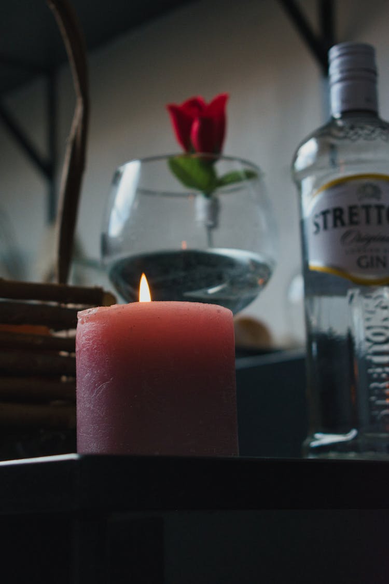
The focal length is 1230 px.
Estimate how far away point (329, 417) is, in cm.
78.2
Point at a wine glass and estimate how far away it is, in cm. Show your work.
Pixel: (189, 230)
Edge pixels: (105, 216), (275, 243)
Span in pixels = sqrt((275 - 105)**2 + (243 - 216)**2) = 172 px
Actual span ~ 11.0 cm
Distance = focal length * actual span / span in pixels = 1230 * 11.0 / 172 = 78.7 cm
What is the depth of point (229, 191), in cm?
80.2
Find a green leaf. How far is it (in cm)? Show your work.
Pixel: (194, 173)
Edge pixels: (169, 158), (216, 186)
Span in pixels = sqrt((216 - 169)**2 + (186 - 158)**2) = 55 px
Actual span ~ 3.5 cm
Distance = focal length * actual span / span in pixels = 1230 * 3.5 / 55 = 78.3 cm
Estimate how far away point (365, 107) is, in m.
0.75
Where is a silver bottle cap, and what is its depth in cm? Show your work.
Pixel: (352, 78)
Edge pixels: (351, 42), (353, 110)
Span in pixels = sqrt((353 - 351)**2 + (110 - 42)**2) = 68 px
Actual span ~ 4.1 cm
Distance = focal length * actual span / span in pixels = 1230 * 4.1 / 68 = 74.2 cm
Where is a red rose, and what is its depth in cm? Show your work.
Pixel: (200, 124)
Edge pixels: (191, 97), (210, 153)
Span in pixels = sqrt((210 - 191)**2 + (153 - 97)**2) = 59 px
Actual span ~ 3.8 cm
Distance = focal length * actual span / span in pixels = 1230 * 3.8 / 59 = 79.2 cm
